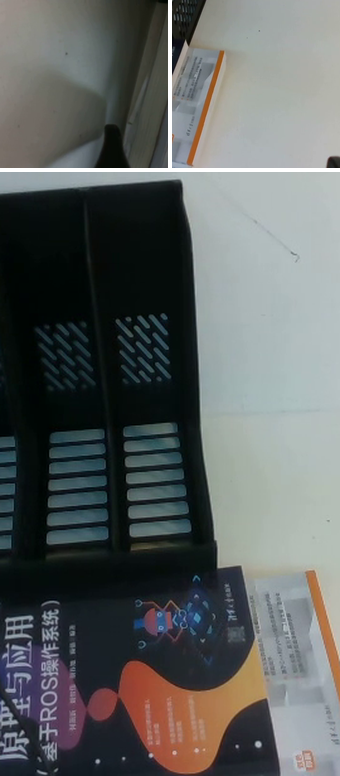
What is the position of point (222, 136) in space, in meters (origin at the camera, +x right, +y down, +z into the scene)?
(-0.051, 0.080, 0.438)

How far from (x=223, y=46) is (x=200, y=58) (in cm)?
8.2

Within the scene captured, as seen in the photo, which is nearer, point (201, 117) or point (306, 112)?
point (201, 117)

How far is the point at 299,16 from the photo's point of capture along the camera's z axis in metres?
0.57

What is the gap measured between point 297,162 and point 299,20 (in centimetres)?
27.4

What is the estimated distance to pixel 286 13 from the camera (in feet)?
1.88

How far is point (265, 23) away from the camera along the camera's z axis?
0.56 metres

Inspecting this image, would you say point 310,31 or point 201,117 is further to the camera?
point 310,31

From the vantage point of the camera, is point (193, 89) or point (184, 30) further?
point (184, 30)

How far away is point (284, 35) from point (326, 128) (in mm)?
192

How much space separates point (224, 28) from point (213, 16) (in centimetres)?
3.9

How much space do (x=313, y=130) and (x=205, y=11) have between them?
12.32 inches

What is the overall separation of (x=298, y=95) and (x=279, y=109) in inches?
1.62

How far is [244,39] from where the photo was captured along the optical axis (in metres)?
0.54

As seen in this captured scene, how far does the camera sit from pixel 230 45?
53.2 cm

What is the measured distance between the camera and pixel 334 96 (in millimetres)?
479

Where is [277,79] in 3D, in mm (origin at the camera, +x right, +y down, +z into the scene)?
(36, -8, 494)

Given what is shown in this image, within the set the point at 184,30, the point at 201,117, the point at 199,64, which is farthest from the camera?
the point at 184,30

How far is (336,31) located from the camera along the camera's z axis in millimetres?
550

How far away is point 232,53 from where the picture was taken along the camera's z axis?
52.2 cm

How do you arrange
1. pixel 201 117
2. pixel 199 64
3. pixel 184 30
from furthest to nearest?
1. pixel 184 30
2. pixel 199 64
3. pixel 201 117

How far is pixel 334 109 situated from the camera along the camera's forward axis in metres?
0.47

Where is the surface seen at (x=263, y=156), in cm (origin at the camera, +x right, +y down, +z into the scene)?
(1.2, 10.6, 42.3)
